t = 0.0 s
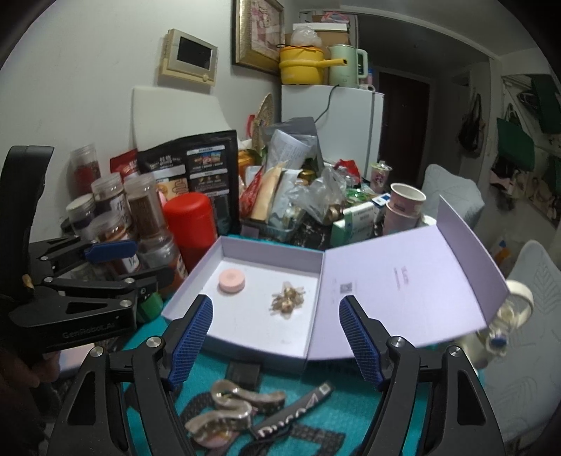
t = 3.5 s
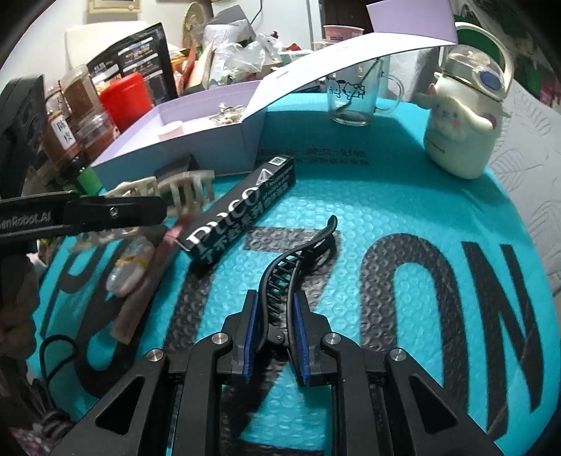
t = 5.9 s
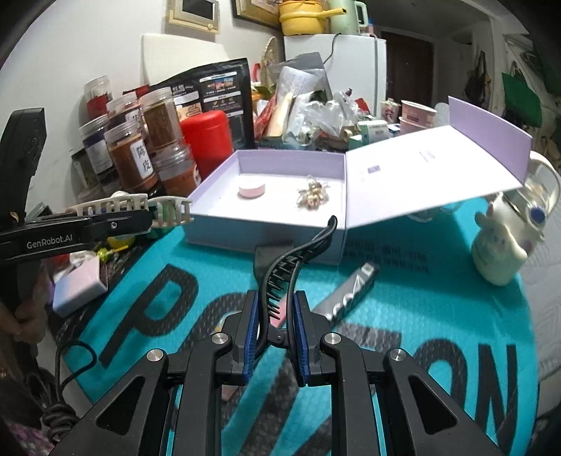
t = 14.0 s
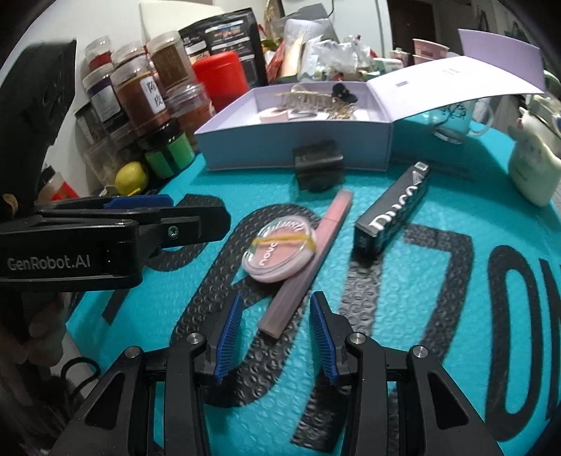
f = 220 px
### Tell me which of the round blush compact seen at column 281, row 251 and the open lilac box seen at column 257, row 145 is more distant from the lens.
the open lilac box

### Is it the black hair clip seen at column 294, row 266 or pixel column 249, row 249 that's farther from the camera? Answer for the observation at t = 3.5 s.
pixel column 249, row 249

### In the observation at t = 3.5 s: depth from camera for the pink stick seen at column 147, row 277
13.7 cm

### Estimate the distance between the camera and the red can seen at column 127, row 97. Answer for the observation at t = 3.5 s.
25.9 cm

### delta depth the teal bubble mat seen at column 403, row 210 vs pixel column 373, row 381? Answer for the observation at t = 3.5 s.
10.4 cm

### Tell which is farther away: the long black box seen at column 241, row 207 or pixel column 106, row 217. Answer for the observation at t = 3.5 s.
the long black box seen at column 241, row 207

